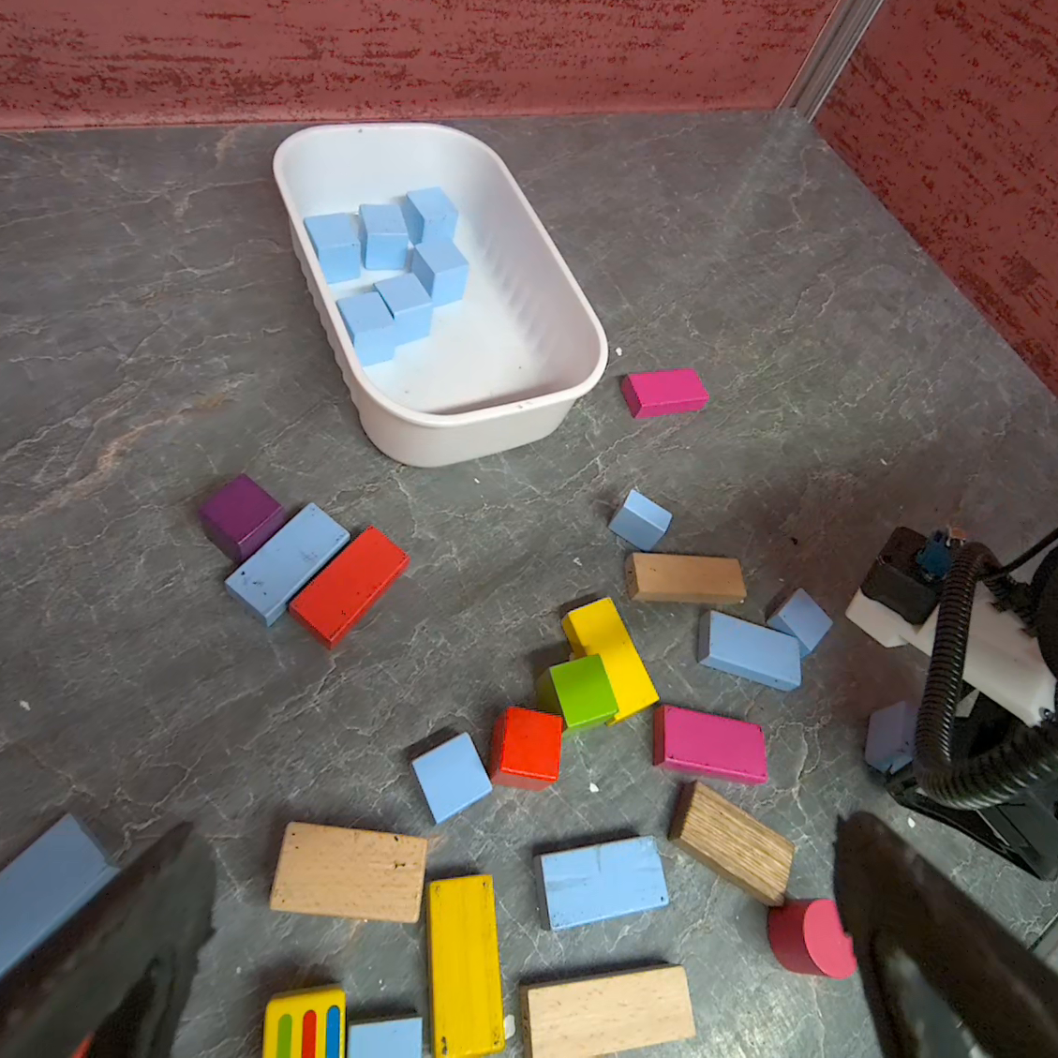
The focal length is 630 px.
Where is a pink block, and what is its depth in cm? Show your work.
Position in the image: (703, 743)
Edges: (654, 735), (765, 755)
Size in the image = sqrt((765 - 654)**2 + (755 - 735)**2) = 113 px
Actual size ~ 6.4 cm
Depth = focal length * actual size / size in the image = 630 * 6.4 / 113 = 35.7 cm
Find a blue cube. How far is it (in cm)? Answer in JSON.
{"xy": [440, 267], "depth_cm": 44.6}
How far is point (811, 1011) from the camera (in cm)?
30.6
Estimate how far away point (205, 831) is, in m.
0.279
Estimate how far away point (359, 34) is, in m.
0.518
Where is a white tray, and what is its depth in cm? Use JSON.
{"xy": [478, 388], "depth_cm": 44.1}
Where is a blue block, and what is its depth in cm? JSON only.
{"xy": [47, 884], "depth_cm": 24.5}
